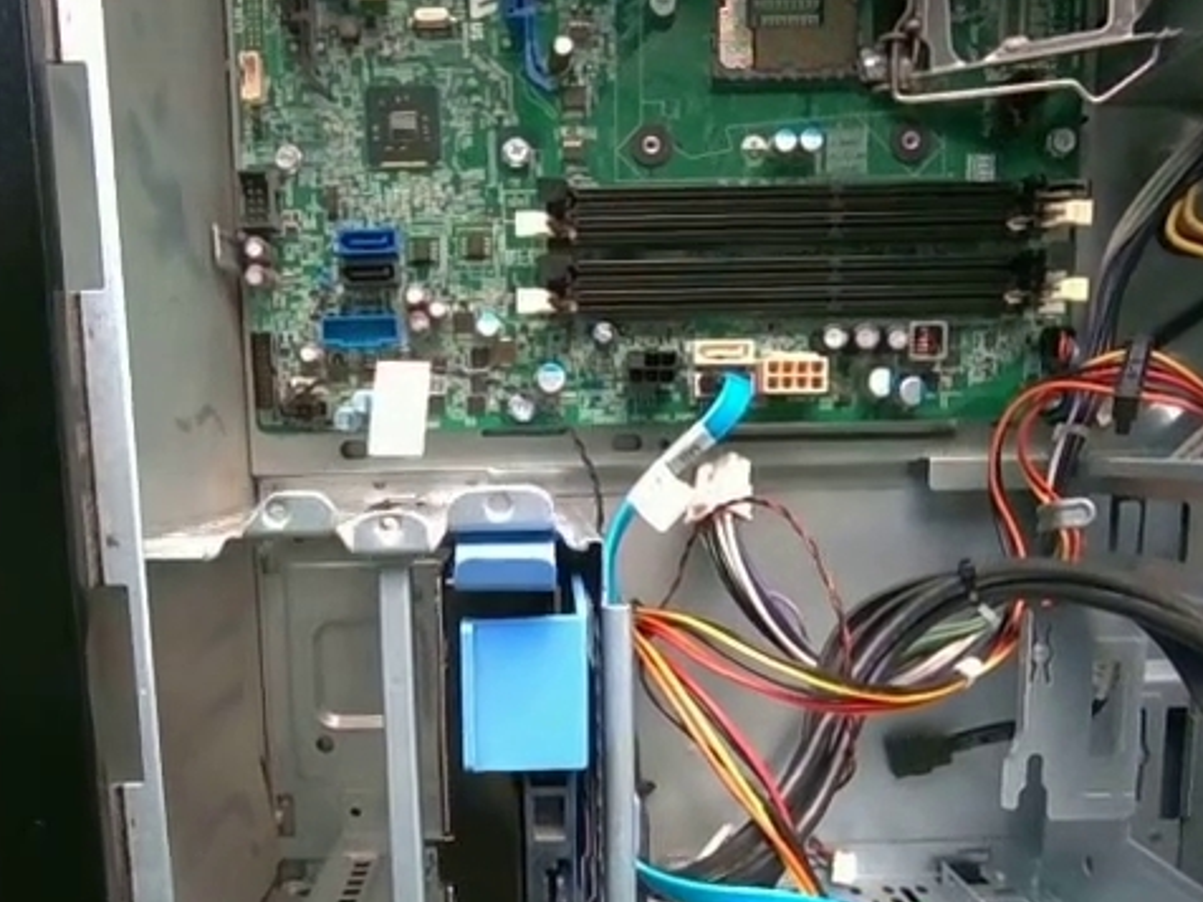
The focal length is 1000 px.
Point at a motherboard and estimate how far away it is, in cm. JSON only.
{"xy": [552, 195], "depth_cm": 27.4}
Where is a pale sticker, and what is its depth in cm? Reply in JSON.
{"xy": [400, 415], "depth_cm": 24.1}
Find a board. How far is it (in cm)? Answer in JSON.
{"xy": [377, 120], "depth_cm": 28.7}
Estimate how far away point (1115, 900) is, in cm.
28.4
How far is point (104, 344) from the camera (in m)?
0.150
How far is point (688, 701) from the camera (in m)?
0.259
